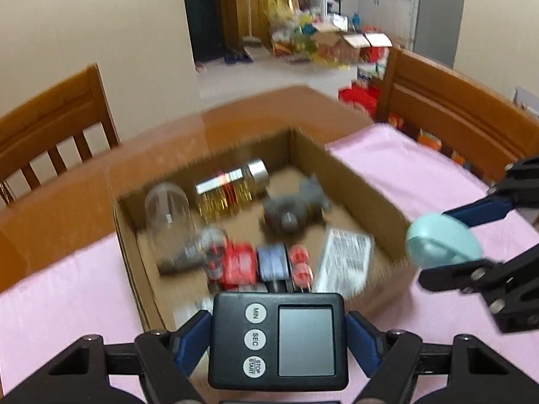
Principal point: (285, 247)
Determine the vector, in centimetres, from the camera's origin to the black digital timer, with components along x right, y down, z forward.
=> (0.0, 4.3, 13.2)
I need the 3D location of the grey plush in the camera's coordinate frame (x right, y down, z forward). What is it in centimetres?
=> (1.6, -3.5, 32.3)
